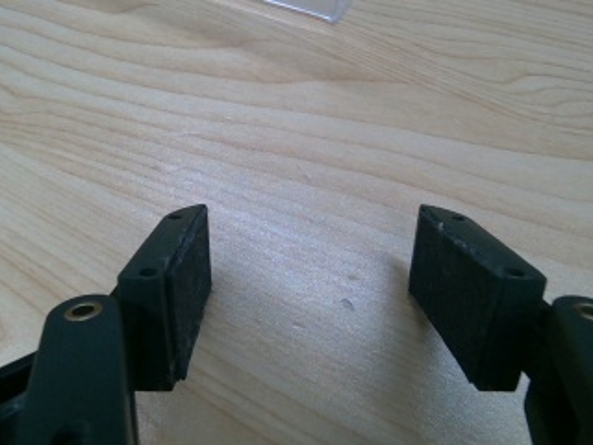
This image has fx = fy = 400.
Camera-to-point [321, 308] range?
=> Depth: 10.7 centimetres.
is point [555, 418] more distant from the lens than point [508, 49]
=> no
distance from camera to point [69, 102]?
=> Its depth is about 13.9 centimetres.
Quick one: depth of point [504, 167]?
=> Close to 13.4 centimetres.
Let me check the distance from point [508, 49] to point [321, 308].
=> Close to 13.2 centimetres.
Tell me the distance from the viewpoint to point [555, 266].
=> 11.8 centimetres or so.
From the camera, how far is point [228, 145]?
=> Around 13.3 centimetres.
